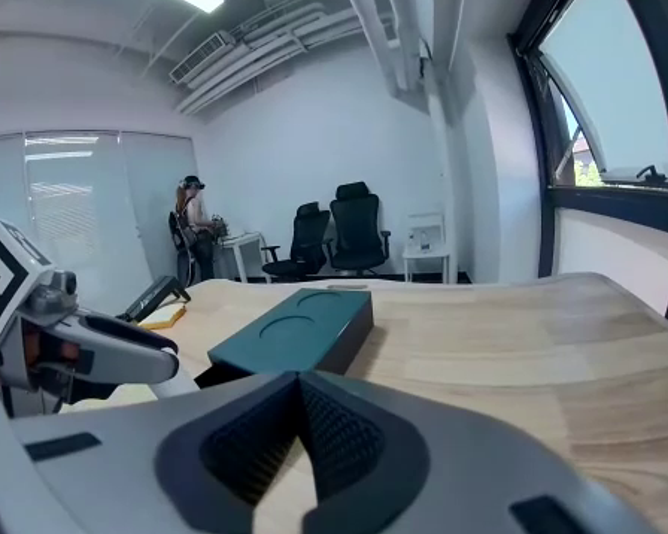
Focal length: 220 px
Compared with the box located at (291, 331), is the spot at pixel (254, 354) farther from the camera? No.
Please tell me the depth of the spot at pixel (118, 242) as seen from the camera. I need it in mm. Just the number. 1824
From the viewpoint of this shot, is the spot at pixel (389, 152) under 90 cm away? No.
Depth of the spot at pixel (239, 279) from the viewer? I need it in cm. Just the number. 335.5
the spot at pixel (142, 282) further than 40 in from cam Yes.
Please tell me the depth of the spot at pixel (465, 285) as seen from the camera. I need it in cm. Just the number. 51.7
